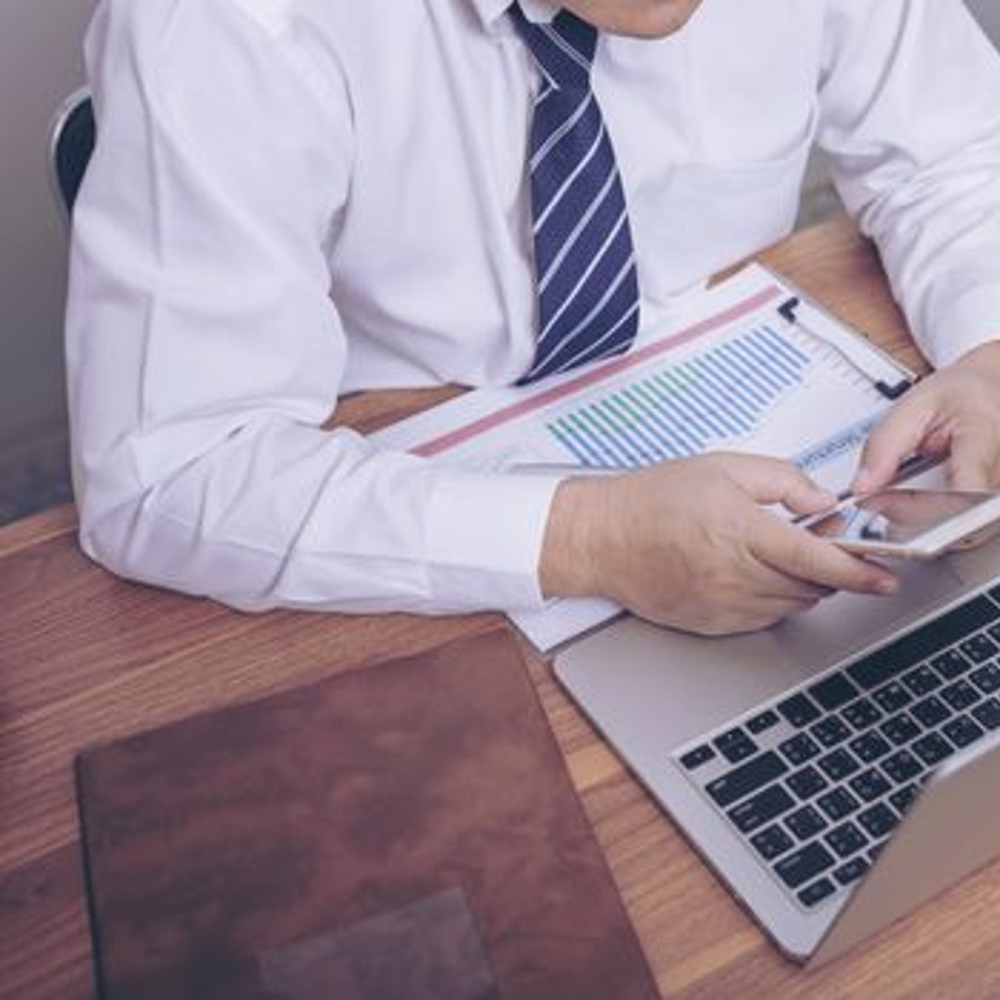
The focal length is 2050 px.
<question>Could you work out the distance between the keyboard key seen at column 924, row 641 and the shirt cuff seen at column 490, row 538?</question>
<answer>~23.0 centimetres</answer>
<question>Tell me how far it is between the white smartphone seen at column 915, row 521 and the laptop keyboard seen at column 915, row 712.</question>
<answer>~9.4 centimetres</answer>
